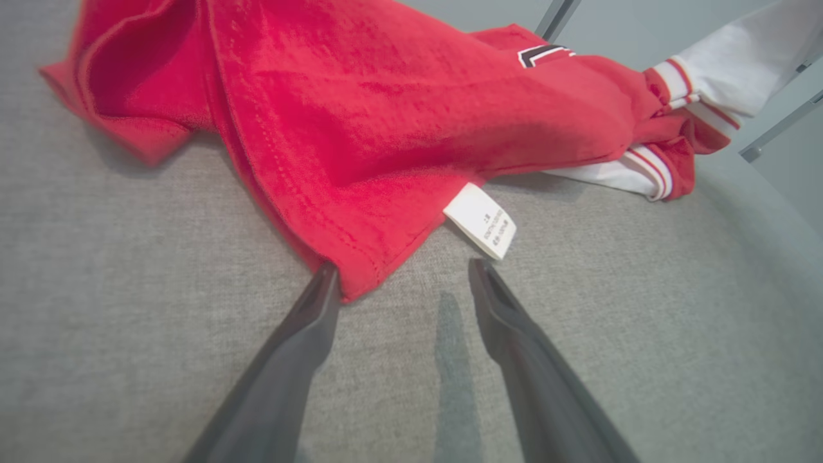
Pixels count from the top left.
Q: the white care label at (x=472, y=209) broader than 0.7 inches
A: yes
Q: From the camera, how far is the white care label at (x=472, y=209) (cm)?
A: 13.7 centimeters
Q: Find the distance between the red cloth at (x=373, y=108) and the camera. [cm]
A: 11.6 centimeters
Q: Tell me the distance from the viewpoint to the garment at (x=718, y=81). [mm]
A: 196 millimeters
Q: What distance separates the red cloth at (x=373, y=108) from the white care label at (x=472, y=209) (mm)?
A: 58 millimeters
